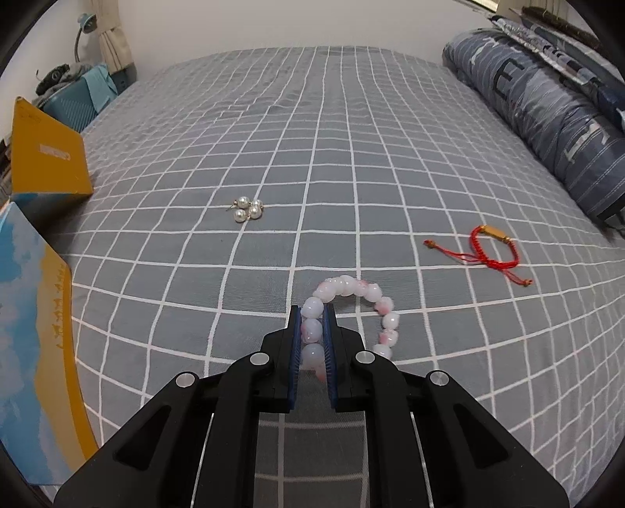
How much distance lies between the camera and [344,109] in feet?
1.309

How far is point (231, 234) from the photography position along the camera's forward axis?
20.2 centimetres

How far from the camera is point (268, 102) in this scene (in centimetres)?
42.1

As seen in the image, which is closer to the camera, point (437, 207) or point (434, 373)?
point (434, 373)

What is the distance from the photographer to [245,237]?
19.9cm

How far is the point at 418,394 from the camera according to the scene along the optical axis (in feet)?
0.205

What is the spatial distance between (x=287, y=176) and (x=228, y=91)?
46.7 centimetres

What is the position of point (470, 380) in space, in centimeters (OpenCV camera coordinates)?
(11.1, 8.6, 12.3)

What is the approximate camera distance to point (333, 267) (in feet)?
0.592

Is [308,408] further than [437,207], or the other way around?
[437,207]

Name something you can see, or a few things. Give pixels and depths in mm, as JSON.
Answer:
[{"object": "bedspread", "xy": [352, 156], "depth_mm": 282}]

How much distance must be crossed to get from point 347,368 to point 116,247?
25.0 centimetres

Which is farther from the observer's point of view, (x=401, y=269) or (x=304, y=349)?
(x=401, y=269)

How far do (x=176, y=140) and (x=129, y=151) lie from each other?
120mm

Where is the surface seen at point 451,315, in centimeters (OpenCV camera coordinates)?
(10.5, 4.4, 15.4)

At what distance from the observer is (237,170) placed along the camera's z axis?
10.41 inches

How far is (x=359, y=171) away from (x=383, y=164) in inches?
1.57

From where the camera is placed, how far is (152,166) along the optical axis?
287mm
